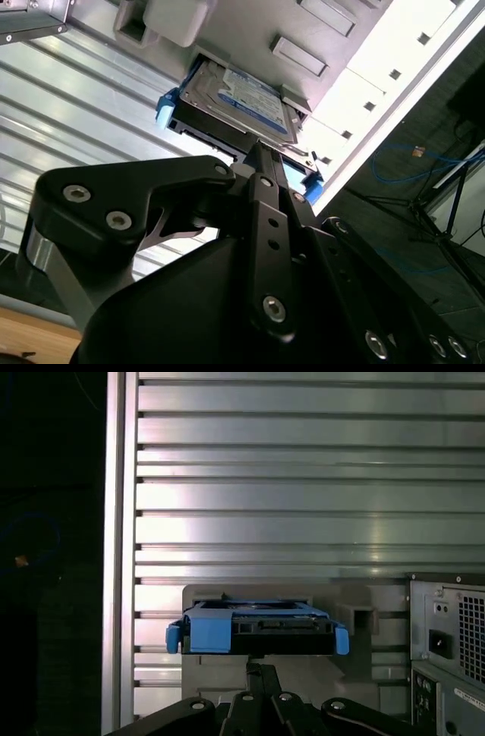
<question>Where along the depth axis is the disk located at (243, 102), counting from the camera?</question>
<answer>That's 8.8 inches.</answer>
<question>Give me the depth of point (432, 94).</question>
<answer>Estimated at 43.3 inches.</answer>
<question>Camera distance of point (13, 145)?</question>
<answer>About 14.6 inches from the camera.</answer>
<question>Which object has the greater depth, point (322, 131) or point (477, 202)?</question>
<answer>Point (477, 202) is the farther one.</answer>
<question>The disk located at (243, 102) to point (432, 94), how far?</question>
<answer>My estimate is 45.4 inches.</answer>
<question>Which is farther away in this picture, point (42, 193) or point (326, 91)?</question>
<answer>My answer is point (326, 91).</answer>
